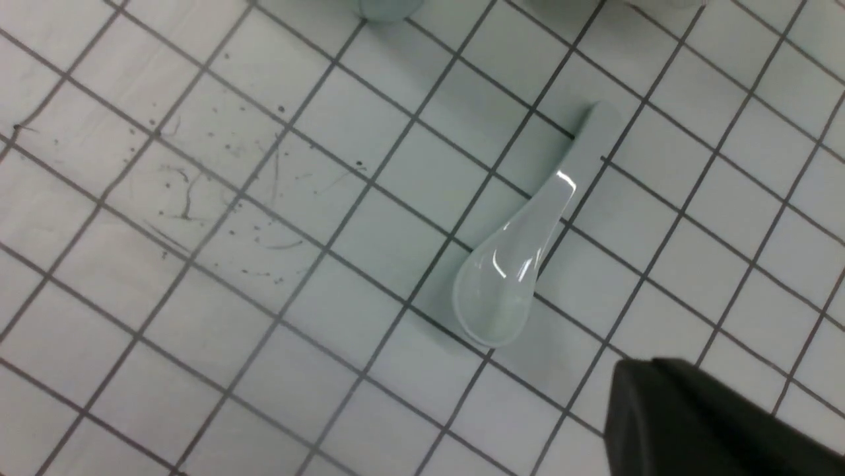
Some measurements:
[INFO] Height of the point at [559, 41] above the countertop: 0.000 meters
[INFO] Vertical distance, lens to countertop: 0.295 meters
